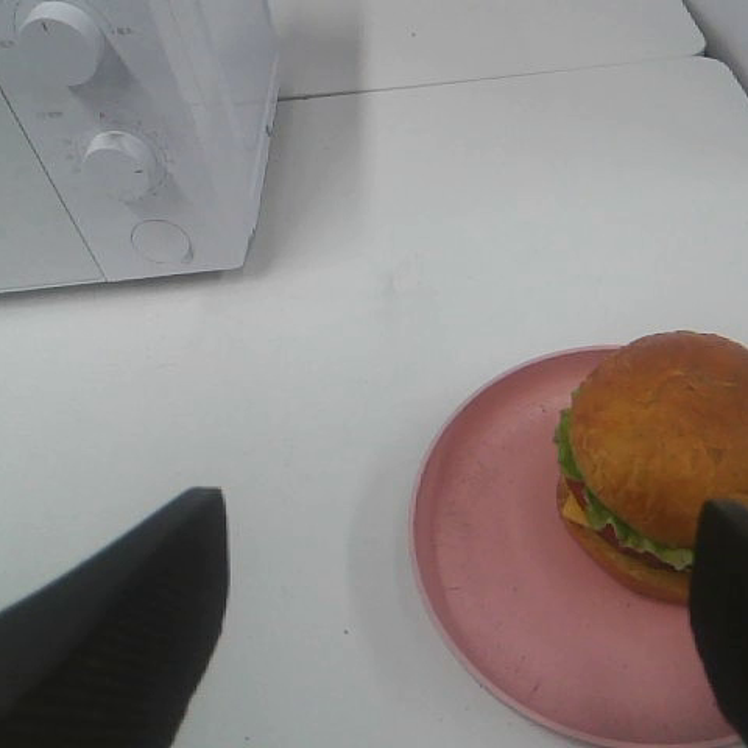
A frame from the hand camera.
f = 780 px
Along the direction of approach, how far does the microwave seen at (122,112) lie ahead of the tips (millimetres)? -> 354 mm
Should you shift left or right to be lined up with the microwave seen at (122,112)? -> left
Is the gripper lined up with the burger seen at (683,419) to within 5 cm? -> nope
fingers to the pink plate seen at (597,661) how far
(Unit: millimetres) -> 254 mm
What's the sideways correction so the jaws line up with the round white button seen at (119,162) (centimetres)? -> left: 18.8 cm
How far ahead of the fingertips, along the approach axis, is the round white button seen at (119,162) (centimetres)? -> 35.2 cm
